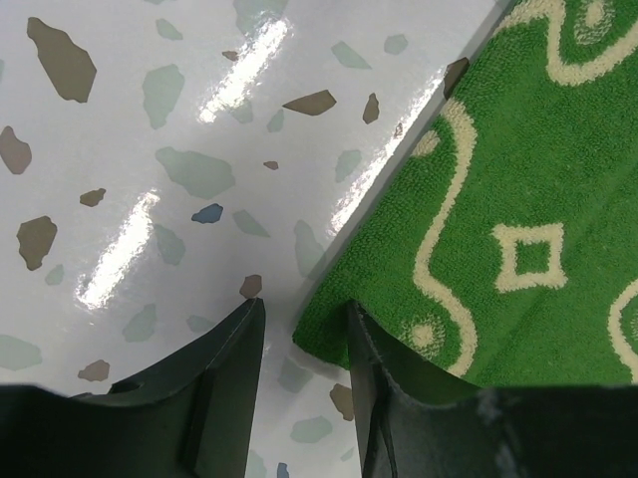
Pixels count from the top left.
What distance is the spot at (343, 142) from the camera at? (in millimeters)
144
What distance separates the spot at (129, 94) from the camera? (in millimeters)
125
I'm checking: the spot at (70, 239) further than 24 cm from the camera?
no
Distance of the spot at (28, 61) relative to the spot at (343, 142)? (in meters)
0.102
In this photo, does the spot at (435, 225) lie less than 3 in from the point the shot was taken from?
no
